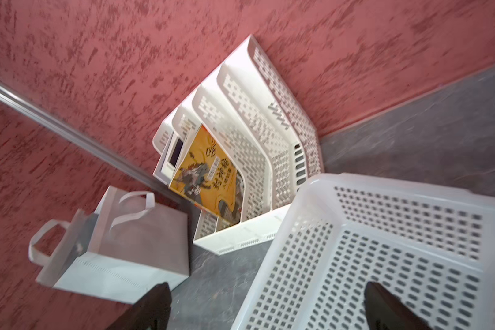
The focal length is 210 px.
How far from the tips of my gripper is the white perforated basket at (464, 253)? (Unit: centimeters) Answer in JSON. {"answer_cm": 29.1}
